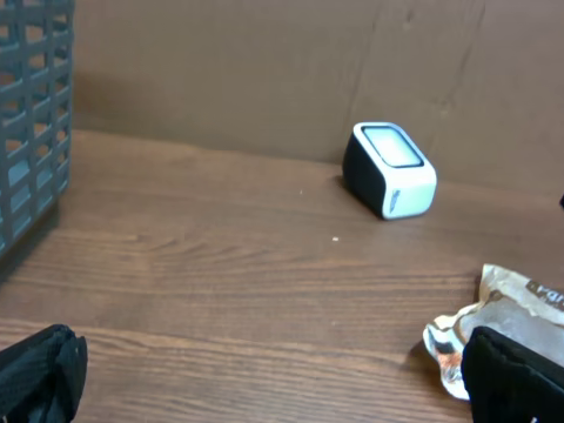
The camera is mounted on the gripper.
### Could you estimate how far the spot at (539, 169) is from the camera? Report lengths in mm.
I'd estimate 662 mm.

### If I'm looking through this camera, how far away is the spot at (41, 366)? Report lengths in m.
It's about 0.077 m away.

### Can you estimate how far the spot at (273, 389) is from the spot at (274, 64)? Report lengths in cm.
About 44.4 cm, straight-line.

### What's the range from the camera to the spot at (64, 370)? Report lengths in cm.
8.5 cm, roughly.

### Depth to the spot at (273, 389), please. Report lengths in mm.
It's about 267 mm away.

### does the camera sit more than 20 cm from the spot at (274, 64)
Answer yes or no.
yes

